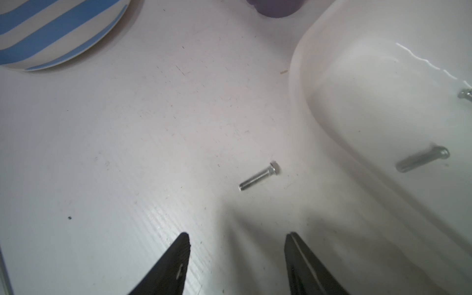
In the direction the gripper is pointing, how far off is the loose screw, in inches? about 1.9 in
how far in front of the tool tip is the blue-striped plate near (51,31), along the approach
Use inches. about 6.6 in
Where does the loose screw sit, left or right, with respect to the gripper? right
Distance and direction, both horizontal and vertical, from the gripper's aim to the blue-striped plate, in inches? left 8.8 in / up 4.5 in
